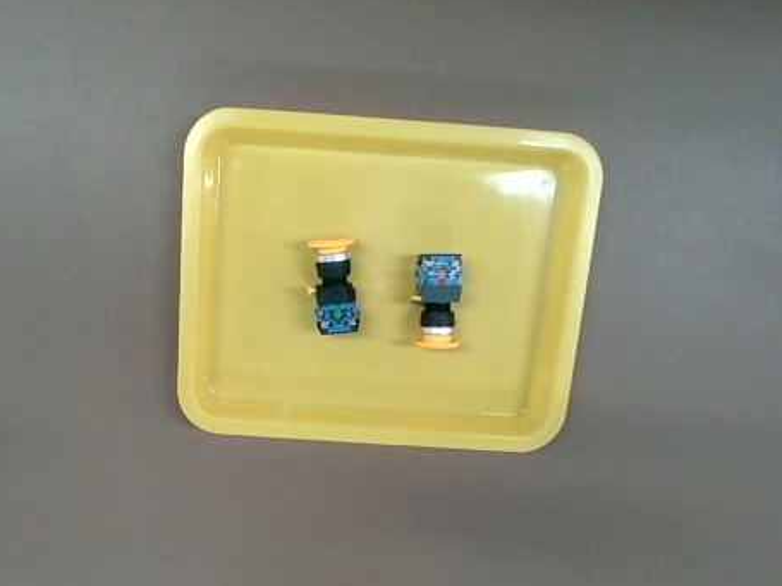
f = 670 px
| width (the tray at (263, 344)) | 33.6 cm |
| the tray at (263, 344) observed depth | 58.3 cm |
